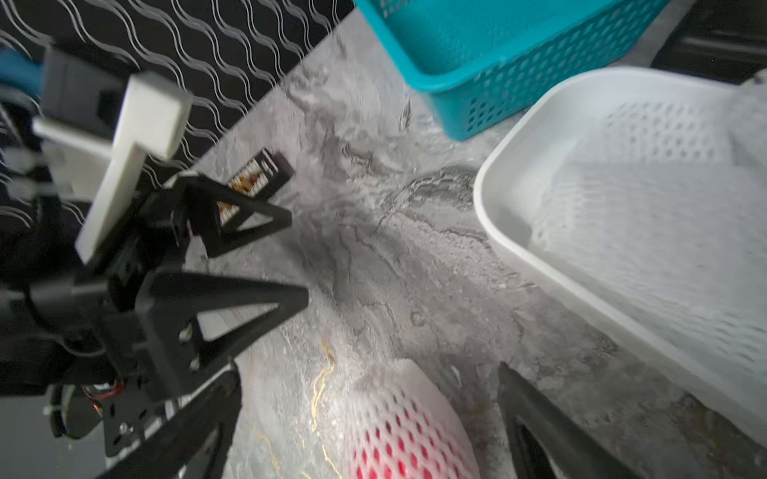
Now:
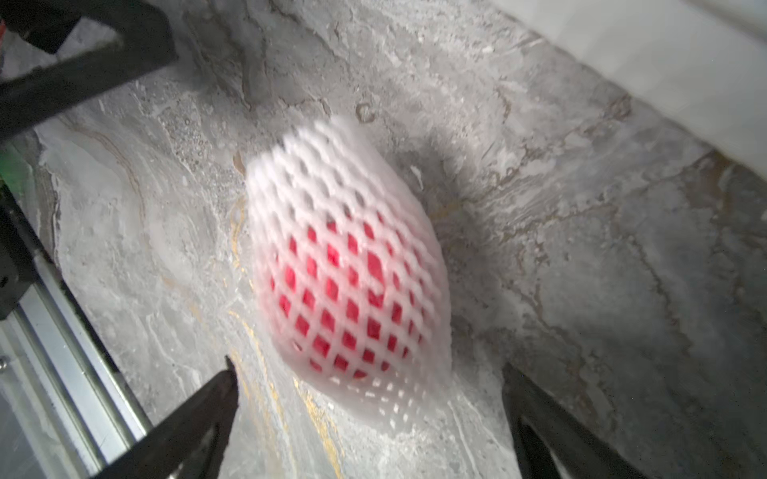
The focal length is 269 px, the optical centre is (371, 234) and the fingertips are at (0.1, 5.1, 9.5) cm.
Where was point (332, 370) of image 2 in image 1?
out of view
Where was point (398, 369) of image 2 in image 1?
out of view
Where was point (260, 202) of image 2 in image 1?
[358, 420]
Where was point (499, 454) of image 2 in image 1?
out of view
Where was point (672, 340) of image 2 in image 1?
out of view
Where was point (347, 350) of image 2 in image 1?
out of view
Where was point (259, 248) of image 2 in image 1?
[353, 449]
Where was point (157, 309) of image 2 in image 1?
[246, 459]
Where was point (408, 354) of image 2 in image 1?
out of view
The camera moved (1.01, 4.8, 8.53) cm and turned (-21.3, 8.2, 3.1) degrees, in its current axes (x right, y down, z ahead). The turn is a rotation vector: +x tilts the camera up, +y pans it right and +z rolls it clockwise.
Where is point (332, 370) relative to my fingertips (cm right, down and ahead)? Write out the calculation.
Same point in image 1: out of view, so can't triangulate
Depth ≈ 9.7 cm
Right of the camera ≈ -1.4 cm
Down from the camera ≈ 4.6 cm
From the fingertips = (right, down, depth) - fingertips = (-1.4, 4.6, 9.7) - (0.1, 5.1, 9.5) = (-1.5, -0.5, 0.2) cm
If I closed now, would that point be between the fingertips? yes
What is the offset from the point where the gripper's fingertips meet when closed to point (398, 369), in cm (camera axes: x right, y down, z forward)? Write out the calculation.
Same point in image 1: out of view, so can't triangulate
Depth ≈ 10.1 cm
Right of the camera ≈ 1.0 cm
Down from the camera ≈ 4.7 cm
From the fingertips = (right, down, depth) - fingertips = (1.0, 4.7, 10.1) - (0.1, 5.1, 9.5) = (0.9, -0.4, 0.6) cm
If I closed now, would that point be between the fingertips? maybe
